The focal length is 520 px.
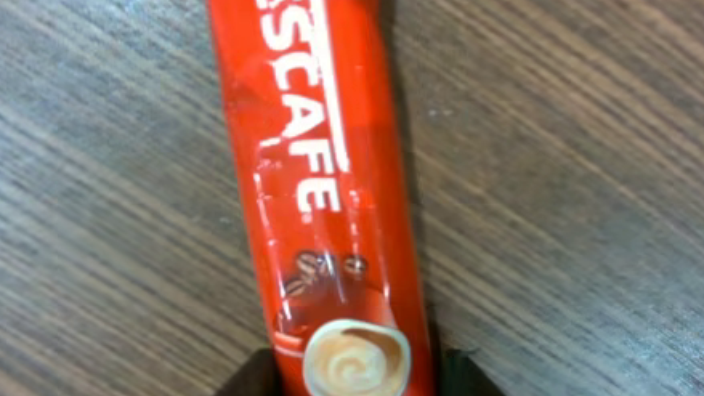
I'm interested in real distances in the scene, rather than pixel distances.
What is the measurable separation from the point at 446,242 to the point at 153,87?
0.06 m

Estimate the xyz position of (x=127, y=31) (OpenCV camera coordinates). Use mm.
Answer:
(-38, -29, 89)

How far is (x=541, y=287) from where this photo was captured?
94 millimetres

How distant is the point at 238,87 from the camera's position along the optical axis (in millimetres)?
80

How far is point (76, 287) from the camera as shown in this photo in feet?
0.32

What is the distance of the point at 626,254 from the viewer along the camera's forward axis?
0.304ft

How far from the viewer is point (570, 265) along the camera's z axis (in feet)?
0.31

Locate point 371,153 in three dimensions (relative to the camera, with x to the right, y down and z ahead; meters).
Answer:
(0.003, -0.007, 0.079)

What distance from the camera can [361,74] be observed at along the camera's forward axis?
0.08 metres

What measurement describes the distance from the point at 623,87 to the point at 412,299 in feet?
0.17

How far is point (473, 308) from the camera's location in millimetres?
95

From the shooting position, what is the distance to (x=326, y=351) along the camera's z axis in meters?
0.08

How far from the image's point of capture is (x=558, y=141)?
0.294 ft

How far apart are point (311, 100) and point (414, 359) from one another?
0.145 feet

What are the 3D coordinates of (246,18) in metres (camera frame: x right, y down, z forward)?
(-0.016, -0.027, 0.077)

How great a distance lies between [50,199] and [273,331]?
0.05 meters

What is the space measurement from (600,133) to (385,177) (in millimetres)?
40
